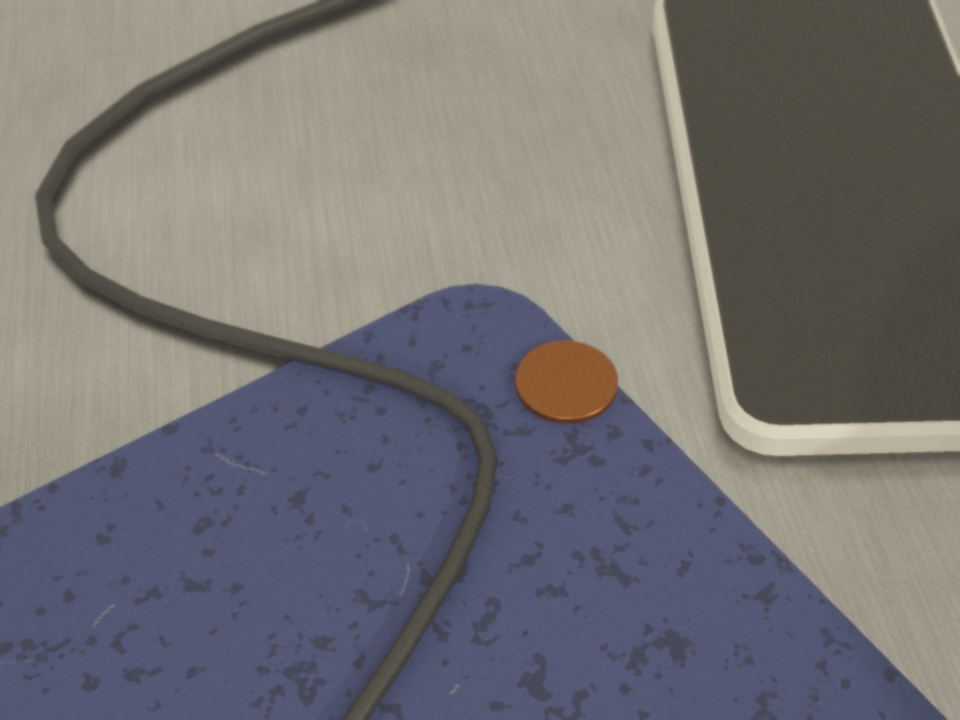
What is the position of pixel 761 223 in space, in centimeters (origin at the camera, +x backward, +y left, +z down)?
(-29.0, -5.9, -2.8)

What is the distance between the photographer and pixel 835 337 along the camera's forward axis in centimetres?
26.9

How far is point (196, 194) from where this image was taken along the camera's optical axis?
1.021ft

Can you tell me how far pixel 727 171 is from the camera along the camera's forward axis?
0.30 meters

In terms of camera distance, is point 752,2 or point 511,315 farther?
point 752,2

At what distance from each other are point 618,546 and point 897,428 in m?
0.06

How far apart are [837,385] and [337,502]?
9.6 centimetres

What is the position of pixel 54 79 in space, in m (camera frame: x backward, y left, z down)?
(-0.339, 0.104, -0.068)

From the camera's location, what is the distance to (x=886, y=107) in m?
0.31

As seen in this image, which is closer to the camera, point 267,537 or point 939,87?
point 267,537

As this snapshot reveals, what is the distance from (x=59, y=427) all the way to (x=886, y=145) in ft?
0.60

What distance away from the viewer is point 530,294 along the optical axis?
289 mm

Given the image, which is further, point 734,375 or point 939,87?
point 939,87

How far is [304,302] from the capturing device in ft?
0.95

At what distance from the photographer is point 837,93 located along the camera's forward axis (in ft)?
1.04

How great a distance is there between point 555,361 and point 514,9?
0.12 meters

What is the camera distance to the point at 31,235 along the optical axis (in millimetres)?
304
